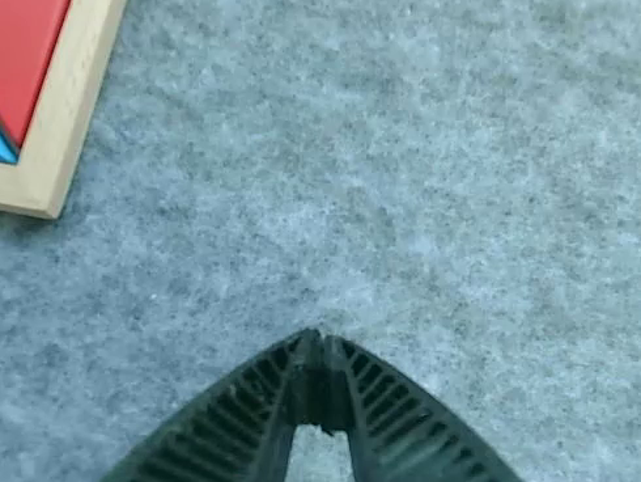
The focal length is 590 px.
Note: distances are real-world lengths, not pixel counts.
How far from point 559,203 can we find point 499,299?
0.105 feet

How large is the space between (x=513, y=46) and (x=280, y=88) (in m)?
0.068

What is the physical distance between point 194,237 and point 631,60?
13.4cm

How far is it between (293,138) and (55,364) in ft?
0.259

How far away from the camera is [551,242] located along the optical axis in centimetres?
15.4

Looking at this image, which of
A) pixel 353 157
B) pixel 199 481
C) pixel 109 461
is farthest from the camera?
pixel 353 157

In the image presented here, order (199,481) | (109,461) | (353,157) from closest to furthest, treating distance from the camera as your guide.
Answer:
1. (199,481)
2. (109,461)
3. (353,157)

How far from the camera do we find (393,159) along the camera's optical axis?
15.7cm

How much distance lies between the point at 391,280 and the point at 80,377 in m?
0.077

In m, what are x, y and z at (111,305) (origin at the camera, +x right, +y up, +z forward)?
(-0.049, -0.015, 0.144)

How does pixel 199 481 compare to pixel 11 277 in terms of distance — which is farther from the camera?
pixel 11 277

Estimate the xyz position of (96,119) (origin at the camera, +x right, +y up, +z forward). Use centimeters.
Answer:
(-5.7, 3.1, 15.6)

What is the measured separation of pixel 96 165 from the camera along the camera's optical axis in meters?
0.153

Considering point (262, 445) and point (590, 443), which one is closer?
point (262, 445)

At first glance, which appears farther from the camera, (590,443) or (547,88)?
(547,88)

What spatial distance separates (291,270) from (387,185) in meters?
0.034

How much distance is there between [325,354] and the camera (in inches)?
4.73

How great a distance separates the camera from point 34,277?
145 millimetres

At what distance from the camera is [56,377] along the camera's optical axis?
0.457ft

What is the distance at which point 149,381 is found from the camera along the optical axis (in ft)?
0.460

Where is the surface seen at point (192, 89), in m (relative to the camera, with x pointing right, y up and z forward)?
(-0.034, 0.040, 0.159)

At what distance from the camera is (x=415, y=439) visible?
91 millimetres

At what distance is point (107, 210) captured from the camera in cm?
15.0
